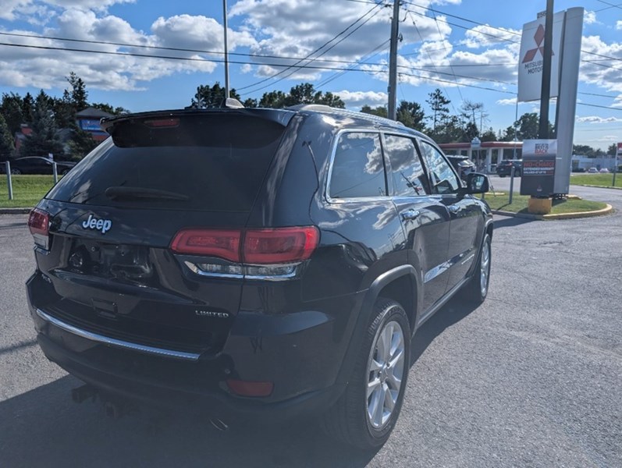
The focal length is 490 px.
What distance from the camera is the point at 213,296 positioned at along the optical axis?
2.21 meters

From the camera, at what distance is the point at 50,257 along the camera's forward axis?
281cm

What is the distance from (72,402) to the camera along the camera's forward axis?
324 cm

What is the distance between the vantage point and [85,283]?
257 cm

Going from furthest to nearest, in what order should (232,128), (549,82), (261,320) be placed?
(549,82)
(232,128)
(261,320)

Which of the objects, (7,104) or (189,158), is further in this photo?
(7,104)

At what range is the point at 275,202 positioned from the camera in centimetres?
225

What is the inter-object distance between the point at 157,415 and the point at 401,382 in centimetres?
156

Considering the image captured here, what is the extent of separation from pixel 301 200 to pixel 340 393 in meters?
0.99

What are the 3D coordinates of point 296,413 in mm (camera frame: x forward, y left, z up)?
(2260, 69, -829)

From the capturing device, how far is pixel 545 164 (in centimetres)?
1559

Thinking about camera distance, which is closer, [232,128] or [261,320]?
[261,320]

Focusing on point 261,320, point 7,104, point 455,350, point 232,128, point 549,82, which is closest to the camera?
point 261,320

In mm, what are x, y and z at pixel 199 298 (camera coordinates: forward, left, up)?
(2238, 512, -295)

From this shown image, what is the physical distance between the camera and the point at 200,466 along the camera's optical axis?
2.61 metres

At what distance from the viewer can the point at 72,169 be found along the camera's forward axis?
3.16 metres

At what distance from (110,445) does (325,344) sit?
1.46 metres

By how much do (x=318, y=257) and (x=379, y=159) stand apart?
4.08ft

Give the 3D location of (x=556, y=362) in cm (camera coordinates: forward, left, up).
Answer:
(405, -204, -107)

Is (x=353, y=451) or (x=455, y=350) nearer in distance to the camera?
(x=353, y=451)

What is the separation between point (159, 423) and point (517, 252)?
300 inches

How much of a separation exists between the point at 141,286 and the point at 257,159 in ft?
2.76

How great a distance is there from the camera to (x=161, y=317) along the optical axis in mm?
2344
